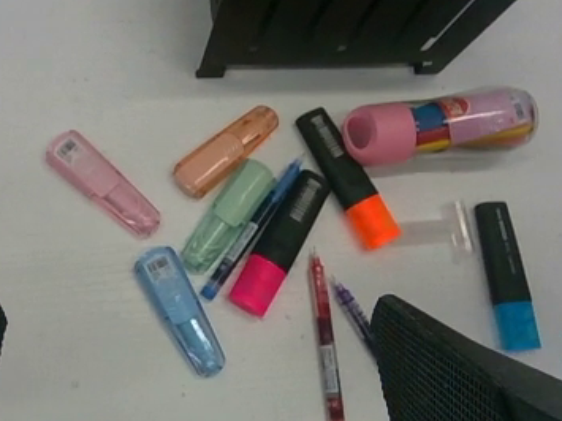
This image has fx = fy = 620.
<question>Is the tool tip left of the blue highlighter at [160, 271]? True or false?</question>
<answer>false</answer>
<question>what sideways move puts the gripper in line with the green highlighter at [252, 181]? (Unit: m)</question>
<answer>I need to move sideways to line up with the green highlighter at [252, 181], and the move is 0.035 meters right.</answer>
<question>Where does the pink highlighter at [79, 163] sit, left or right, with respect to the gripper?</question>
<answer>The side of the gripper that the pink highlighter at [79, 163] is on is the left.</answer>
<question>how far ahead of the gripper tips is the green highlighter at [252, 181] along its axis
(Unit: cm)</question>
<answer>The green highlighter at [252, 181] lies ahead of the gripper tips, along the gripper axis, by 21.9 centimeters.</answer>
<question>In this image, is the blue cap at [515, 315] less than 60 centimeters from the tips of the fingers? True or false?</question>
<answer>true</answer>
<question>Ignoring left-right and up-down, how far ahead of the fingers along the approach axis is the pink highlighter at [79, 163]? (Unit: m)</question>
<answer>Looking down the gripper's axis, the fingertips are behind the pink highlighter at [79, 163] by 0.215 meters.</answer>
